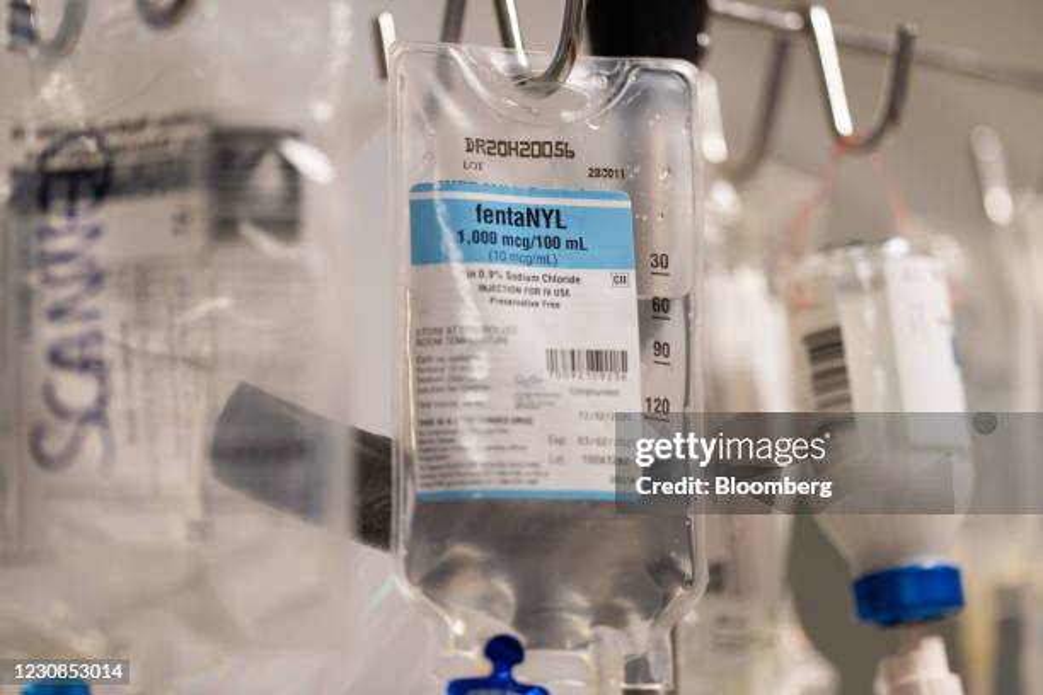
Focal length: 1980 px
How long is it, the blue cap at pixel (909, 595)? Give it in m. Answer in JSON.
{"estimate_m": 0.031}
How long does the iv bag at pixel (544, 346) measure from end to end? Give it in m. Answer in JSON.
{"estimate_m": 0.155}
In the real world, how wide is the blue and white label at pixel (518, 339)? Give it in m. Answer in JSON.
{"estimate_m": 0.055}
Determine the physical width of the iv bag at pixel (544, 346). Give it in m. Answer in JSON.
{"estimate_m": 0.072}
